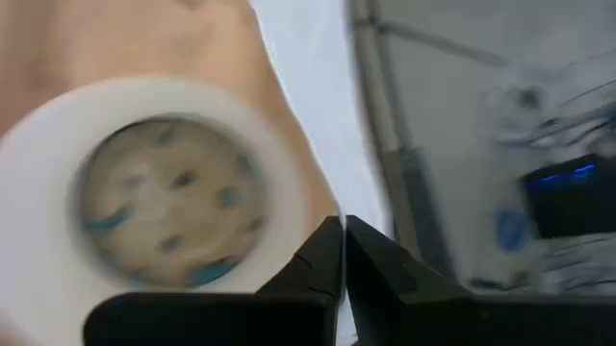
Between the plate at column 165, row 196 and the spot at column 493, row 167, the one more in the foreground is the plate at column 165, row 196.
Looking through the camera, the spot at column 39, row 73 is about 36.5 centimeters away.
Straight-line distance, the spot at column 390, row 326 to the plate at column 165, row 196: 37.0 centimeters.
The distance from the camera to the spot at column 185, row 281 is 35.6 centimeters.
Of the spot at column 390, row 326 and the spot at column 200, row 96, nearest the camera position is the spot at column 390, row 326.
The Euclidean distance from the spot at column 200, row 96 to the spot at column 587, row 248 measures 267.8 centimeters.
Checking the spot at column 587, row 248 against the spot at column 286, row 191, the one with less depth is the spot at column 286, row 191.
